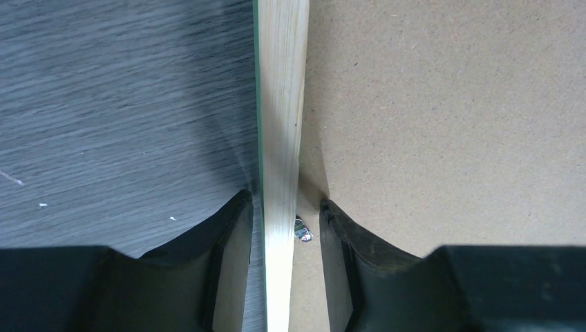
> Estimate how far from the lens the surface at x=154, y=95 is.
11.2 centimeters
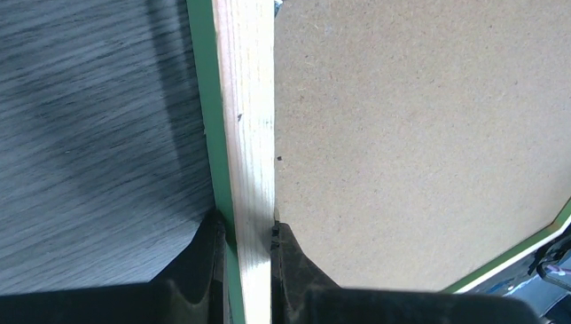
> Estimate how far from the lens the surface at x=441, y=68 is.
16.8 centimeters
